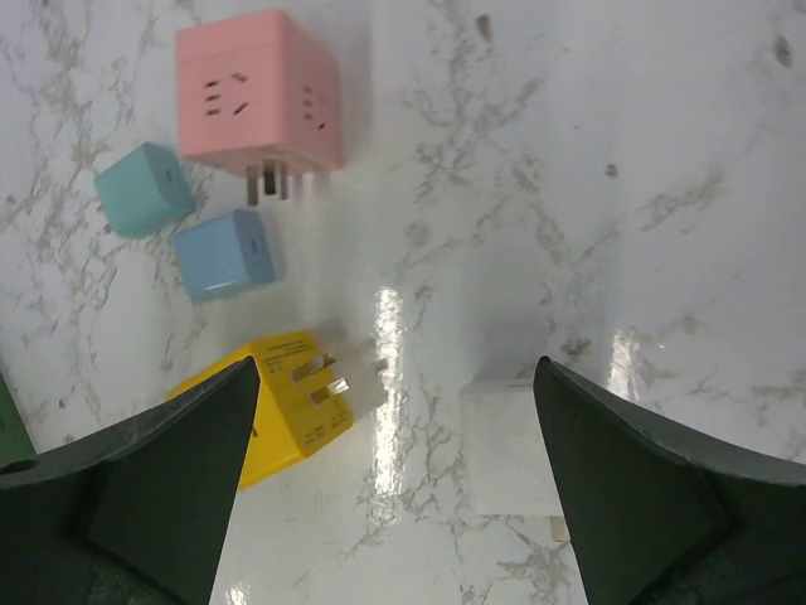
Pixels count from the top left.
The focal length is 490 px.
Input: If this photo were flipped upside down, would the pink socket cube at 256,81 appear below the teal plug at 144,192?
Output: yes
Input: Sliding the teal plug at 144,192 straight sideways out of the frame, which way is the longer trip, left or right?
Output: right
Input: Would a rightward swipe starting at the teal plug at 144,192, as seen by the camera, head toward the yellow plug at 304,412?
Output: yes
